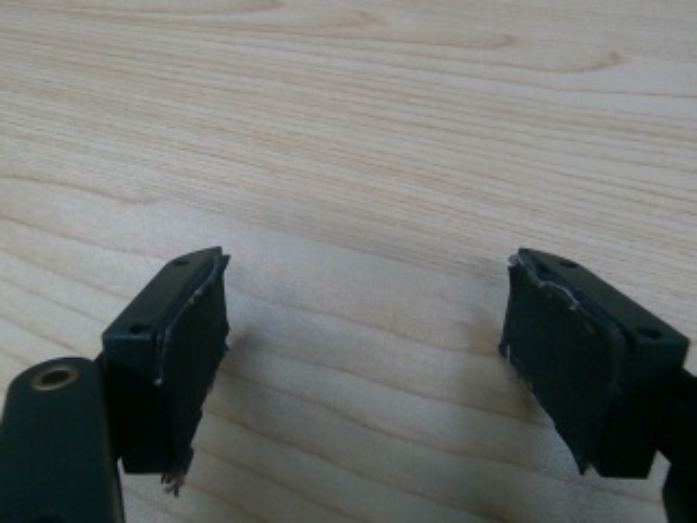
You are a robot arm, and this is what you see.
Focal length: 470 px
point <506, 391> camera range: 10 cm.
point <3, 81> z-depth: 15 cm.
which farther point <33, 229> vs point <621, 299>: Point <33, 229>.
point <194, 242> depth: 12 cm.
